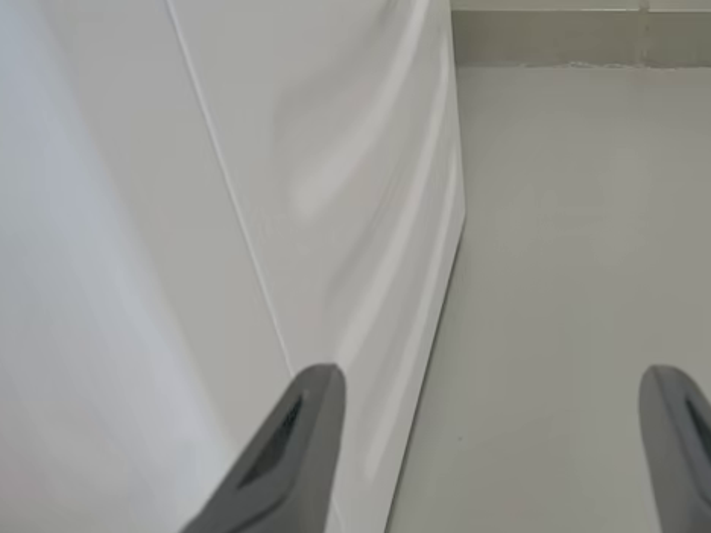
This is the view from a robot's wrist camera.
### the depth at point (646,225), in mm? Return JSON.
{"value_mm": 710}

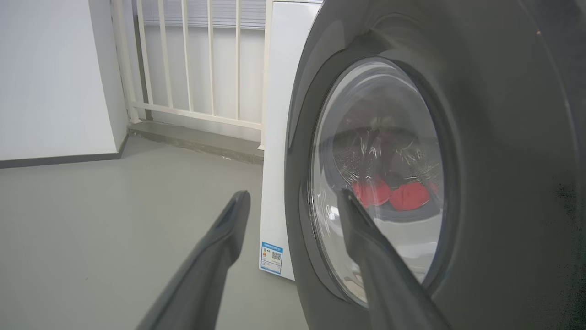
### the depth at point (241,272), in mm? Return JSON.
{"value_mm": 677}

